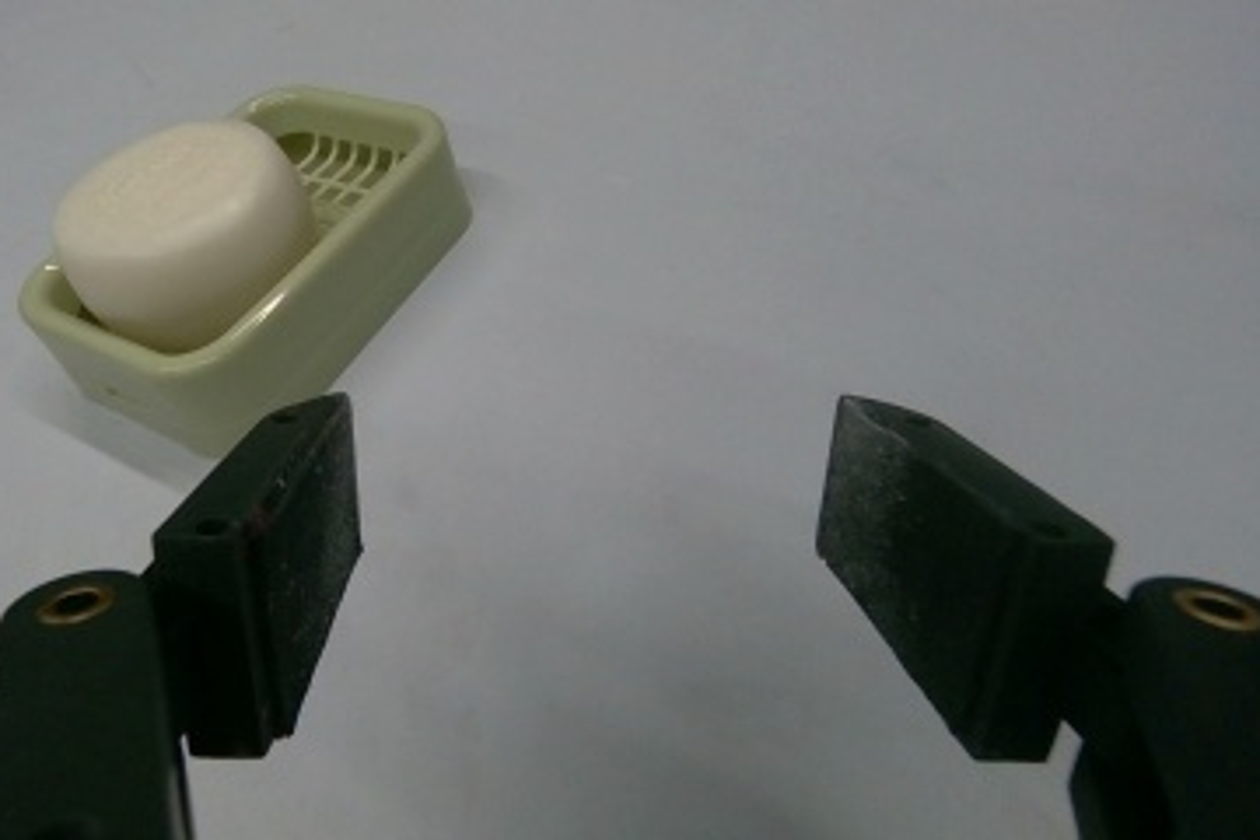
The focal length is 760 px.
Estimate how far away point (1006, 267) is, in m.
0.21
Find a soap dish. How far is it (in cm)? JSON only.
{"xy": [365, 148], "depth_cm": 25.7}
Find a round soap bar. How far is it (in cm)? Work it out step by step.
Pixel: (187, 229)
Endpoints: (85, 305), (286, 154)
Apparent size = √((286 − 85)² + (305 − 154)²) = 251 px
Real size ≈ 6.5 cm
Depth = focal length × real size / apparent size = 760 × 6.5 / 251 = 19.7 cm
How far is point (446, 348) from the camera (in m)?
0.22
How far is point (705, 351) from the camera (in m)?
0.21
